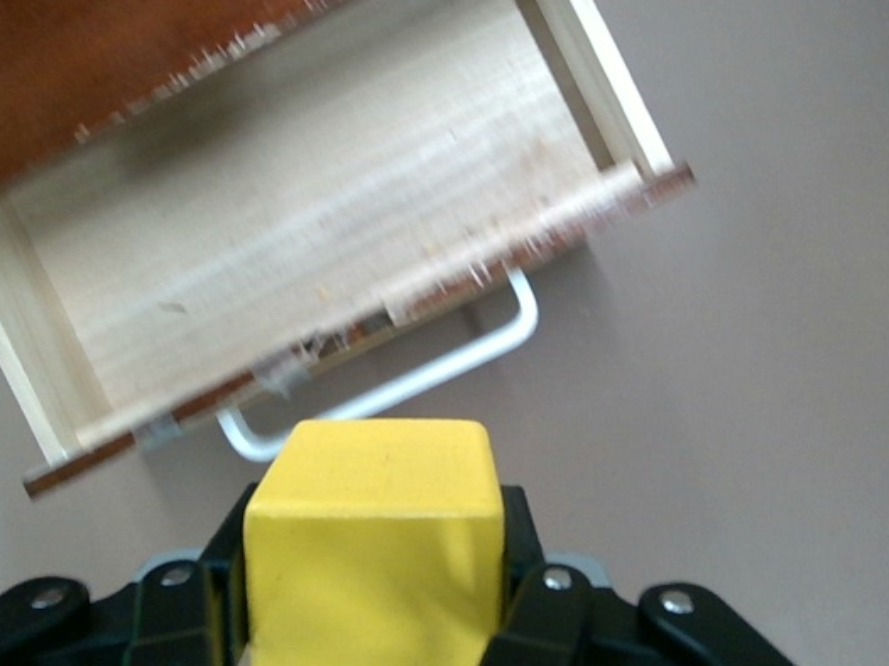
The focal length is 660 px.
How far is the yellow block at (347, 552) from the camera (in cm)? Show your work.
Physical size ≈ 4.6 cm
Edges: (247, 552), (502, 552)
Size in the image = 502 - 247 = 255 px
Distance from the camera = focal length × physical size / size in the image = 660 × 4.6 / 255 = 11.9 cm
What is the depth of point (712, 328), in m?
0.456
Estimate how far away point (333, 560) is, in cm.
11.6
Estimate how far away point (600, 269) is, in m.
0.462
